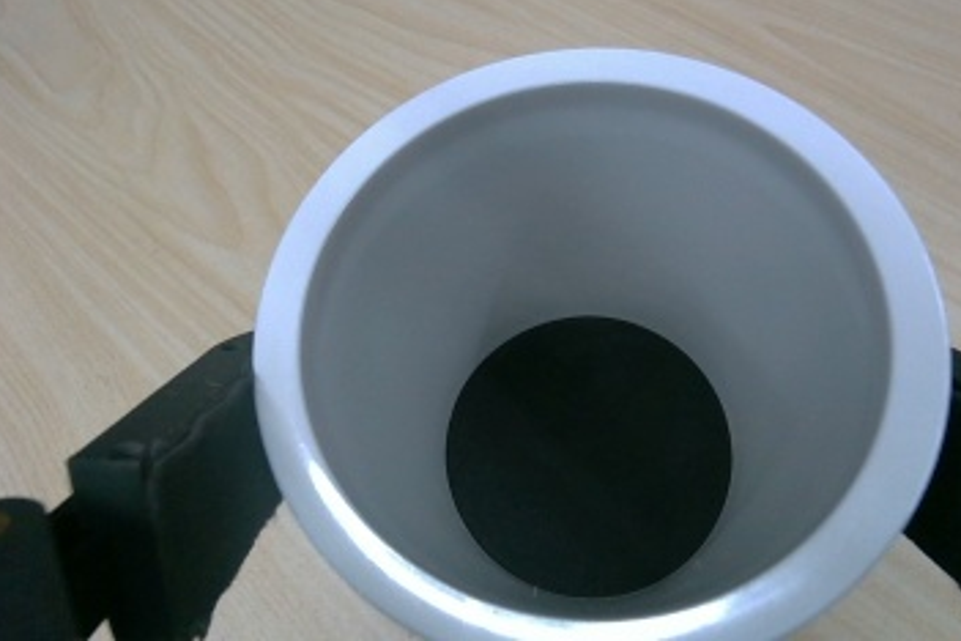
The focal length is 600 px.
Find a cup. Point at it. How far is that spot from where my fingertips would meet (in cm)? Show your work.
Where the fingertips would meet: pixel (569, 346), depth ≈ 11.2 cm
Cup: pixel (606, 182), depth ≈ 9.6 cm
Ahead = object depth - fingertip depth = 9.6 - 11.2 = -1.6 cm
Right of the fingertips ≈ 0.5 cm
Down from the fingertips ≈ -2.7 cm
Straight-line distance = √(ahead² + right² + down²) = √((-1.6)² + 0.5² + (-2.7)²) = 3.2 cm
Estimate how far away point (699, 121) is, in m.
0.082
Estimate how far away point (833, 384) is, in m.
0.079
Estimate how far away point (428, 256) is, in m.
0.098
